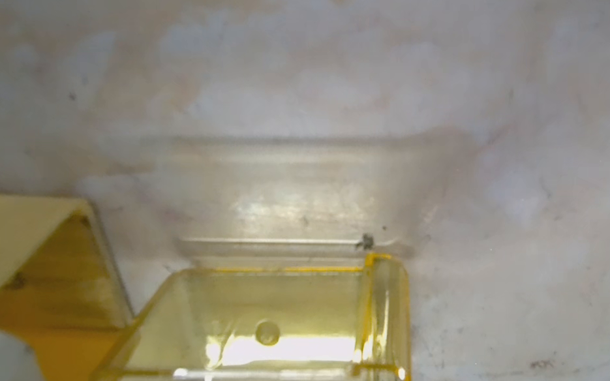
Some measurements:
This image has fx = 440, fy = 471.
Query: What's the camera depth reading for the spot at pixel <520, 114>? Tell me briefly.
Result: About 8.3 cm from the camera.
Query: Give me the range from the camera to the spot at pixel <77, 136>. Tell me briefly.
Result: 11.0 cm.
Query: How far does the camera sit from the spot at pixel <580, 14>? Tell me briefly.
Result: 6.9 cm from the camera.
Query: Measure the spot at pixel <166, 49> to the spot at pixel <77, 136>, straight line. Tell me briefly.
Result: I get 3.2 cm.
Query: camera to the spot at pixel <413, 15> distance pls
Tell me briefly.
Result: The camera is 7.7 cm from the spot at pixel <413, 15>.
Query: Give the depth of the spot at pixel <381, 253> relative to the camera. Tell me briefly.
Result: Roughly 11.1 cm.
